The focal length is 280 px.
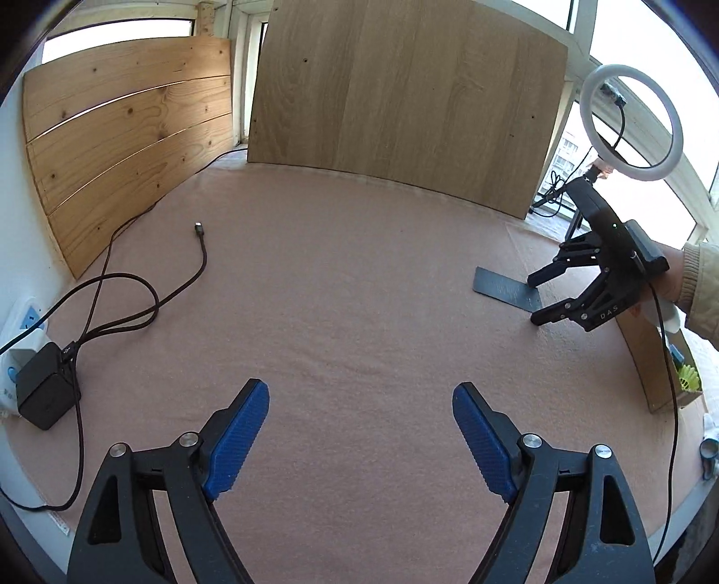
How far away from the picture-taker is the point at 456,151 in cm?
41.3

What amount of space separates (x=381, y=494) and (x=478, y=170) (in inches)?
19.87

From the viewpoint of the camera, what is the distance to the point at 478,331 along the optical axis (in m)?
0.245

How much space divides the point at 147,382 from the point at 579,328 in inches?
18.19

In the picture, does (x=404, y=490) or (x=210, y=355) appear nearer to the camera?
(x=404, y=490)

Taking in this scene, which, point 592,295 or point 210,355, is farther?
point 592,295

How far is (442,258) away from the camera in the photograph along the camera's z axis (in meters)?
0.315

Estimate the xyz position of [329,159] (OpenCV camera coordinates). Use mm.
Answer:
(-58, -263, 444)

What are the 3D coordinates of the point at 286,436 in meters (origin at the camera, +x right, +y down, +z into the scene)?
(-0.048, 0.083, 0.158)

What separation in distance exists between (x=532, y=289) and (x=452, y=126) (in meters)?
0.308

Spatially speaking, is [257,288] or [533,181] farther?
[533,181]

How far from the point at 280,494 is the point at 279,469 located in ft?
0.054

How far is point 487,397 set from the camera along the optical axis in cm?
19.8

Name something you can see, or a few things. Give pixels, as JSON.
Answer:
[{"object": "beige sleeve", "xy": [703, 287]}, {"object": "power strip", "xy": [11, 388]}]

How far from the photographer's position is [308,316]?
8.93 inches

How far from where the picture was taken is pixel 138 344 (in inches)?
6.90

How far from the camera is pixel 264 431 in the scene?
0.157 meters

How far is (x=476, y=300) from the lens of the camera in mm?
275
